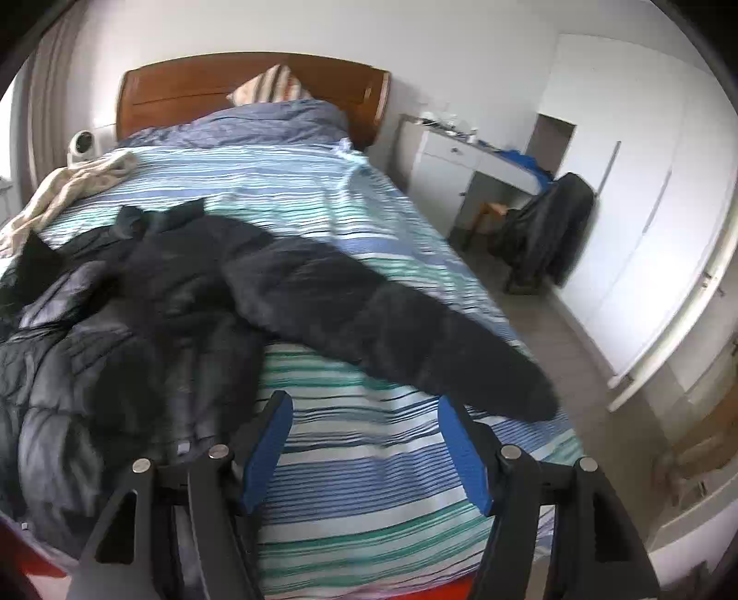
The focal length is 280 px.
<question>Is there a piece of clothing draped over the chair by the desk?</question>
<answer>Yes, a dark garment is hanging over the chair.</answer>
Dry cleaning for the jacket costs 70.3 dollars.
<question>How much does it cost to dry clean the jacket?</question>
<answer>Dry cleaning the jacket costs 70.3 dollars.</answer>
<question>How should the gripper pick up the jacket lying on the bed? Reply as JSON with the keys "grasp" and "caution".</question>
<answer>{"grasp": "pinch a thick fold of fabric near the collar", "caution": "lift slowly so the bedding is not dragged along"}</answer>
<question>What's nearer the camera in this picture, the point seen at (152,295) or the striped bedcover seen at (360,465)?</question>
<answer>The striped bedcover</answer>
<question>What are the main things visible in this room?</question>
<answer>Bed, pillow, dark jackets, desk, chair, wardrobe, curtain</answer>
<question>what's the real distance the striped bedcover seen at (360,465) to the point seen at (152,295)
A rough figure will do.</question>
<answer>31 cm</answer>
